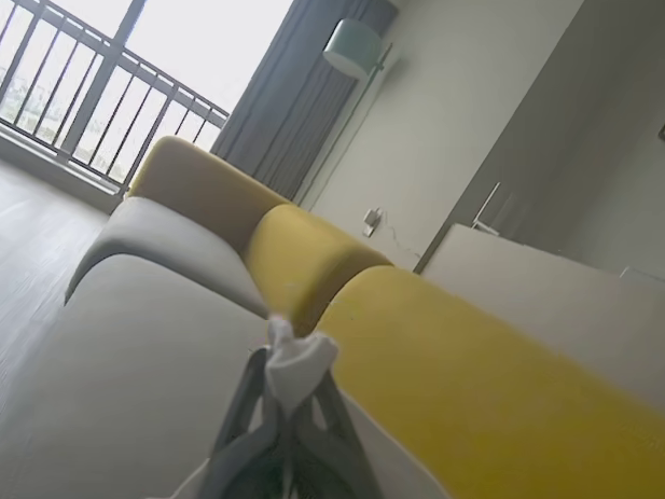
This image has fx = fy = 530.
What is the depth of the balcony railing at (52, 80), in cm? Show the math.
Actual size ~ 81.2 cm
Edge pixels: (19, 136), (86, 24)
Size in the image = sqrt((86 - 19)**2 + (136 - 24)**2) = 131 px
Distance = focal length * actual size / size in the image = 530 * 81.2 / 131 = 328.5 cm
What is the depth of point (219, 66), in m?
3.446
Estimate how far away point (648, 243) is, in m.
1.375
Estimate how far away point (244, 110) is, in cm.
341.4
